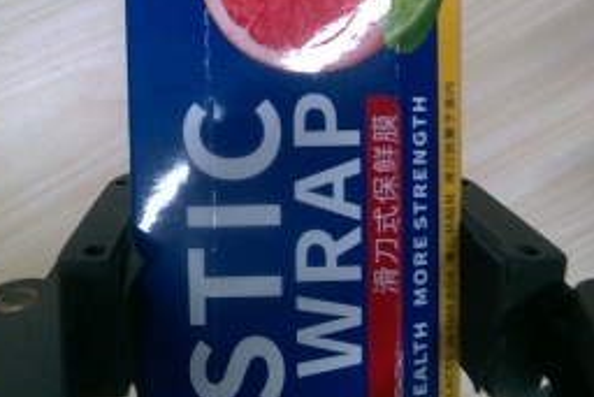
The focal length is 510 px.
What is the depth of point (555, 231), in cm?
27.7
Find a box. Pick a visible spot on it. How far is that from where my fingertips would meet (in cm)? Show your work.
Where the fingertips would meet: at (280, 207), depth ≈ 11.4 cm
Box: at (295, 179), depth ≈ 8.1 cm
Forward = object depth − fingertip depth = 8.1 − 11.4 = -3.3 cm
Right of the fingertips ≈ 0.0 cm
Down from the fingertips ≈ -0.7 cm
Total distance = √(forward² + right² + down²) = √((-3.3)² + 0.0² + (-0.7)²) = 3.4 cm
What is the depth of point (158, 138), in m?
0.081
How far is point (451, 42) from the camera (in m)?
0.083
